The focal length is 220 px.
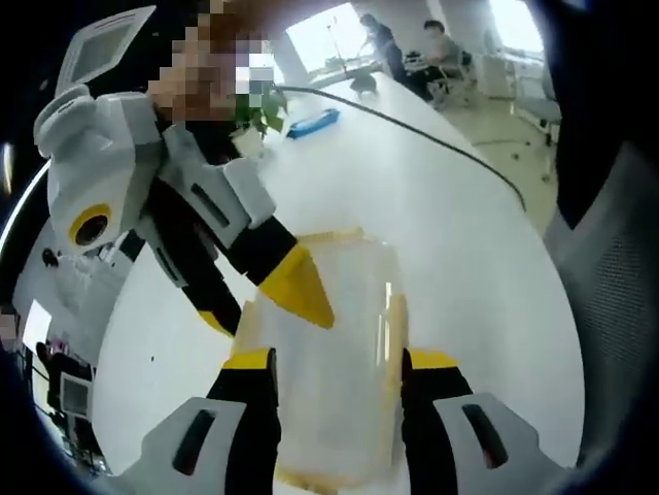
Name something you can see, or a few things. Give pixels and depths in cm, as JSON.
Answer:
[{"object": "container", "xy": [324, 372], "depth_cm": 17.3}, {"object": "tabletop", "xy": [463, 237], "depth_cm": 20.5}]

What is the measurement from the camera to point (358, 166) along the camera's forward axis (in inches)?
14.45

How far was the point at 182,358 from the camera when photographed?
233mm

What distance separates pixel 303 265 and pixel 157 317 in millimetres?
435

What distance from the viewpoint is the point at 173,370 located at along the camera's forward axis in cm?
22.3

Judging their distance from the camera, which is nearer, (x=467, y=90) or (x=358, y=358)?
(x=358, y=358)

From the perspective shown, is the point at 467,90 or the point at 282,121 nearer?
the point at 282,121

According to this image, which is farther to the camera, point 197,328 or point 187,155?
point 197,328

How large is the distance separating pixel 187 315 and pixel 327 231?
0.267 metres

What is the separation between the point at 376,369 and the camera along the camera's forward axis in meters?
0.160

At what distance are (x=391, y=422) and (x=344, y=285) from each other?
144mm

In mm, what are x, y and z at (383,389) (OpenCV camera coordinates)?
(39, 114, 147)

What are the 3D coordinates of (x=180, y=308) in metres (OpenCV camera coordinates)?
(-0.275, 0.108, 0.306)

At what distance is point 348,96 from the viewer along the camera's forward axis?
33.15 inches

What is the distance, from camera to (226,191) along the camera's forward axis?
0.083m

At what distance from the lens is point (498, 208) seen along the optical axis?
206mm

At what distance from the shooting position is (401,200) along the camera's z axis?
0.275 meters

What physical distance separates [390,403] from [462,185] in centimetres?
27.0
